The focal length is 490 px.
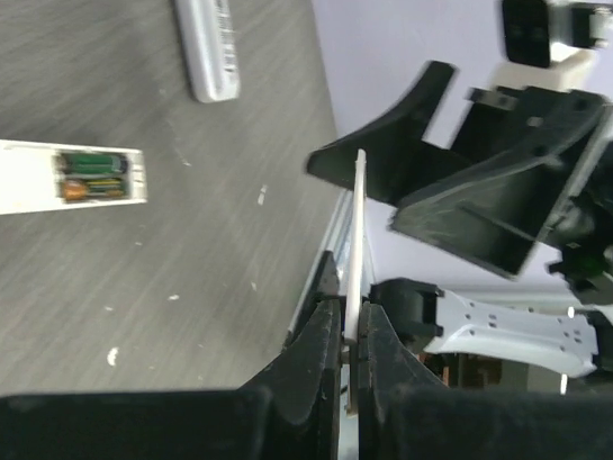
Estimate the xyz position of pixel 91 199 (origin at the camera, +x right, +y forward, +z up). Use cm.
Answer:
(-10.2, 24.5, 1.4)

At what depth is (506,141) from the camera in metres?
0.27

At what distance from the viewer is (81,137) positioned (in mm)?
270

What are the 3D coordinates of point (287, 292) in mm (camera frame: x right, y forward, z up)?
(-20, 539, -70)

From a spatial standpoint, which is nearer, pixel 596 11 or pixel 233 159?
pixel 596 11

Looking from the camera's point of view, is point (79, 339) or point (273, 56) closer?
point (79, 339)

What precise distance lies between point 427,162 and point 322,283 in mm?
330

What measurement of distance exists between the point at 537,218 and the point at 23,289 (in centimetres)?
24.8

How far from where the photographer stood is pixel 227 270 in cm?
41.4

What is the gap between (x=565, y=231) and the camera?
0.32 meters

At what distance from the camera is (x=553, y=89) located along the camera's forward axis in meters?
0.27

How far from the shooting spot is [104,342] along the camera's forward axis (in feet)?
0.92

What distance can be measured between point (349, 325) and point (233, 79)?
30.7 cm

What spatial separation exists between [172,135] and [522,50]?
0.23m

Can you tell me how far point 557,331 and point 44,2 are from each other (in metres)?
0.55

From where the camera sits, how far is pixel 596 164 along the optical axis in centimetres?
29.8

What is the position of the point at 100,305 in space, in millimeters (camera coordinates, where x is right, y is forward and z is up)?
(-113, 279, -42)

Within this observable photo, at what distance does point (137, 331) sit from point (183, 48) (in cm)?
19.9

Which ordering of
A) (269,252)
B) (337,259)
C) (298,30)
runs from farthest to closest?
1. (337,259)
2. (298,30)
3. (269,252)

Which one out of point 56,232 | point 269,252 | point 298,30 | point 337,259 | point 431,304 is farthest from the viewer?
point 337,259

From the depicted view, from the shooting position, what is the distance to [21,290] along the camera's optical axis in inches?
9.19

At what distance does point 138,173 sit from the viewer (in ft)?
0.91

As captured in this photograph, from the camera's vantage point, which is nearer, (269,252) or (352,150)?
(352,150)
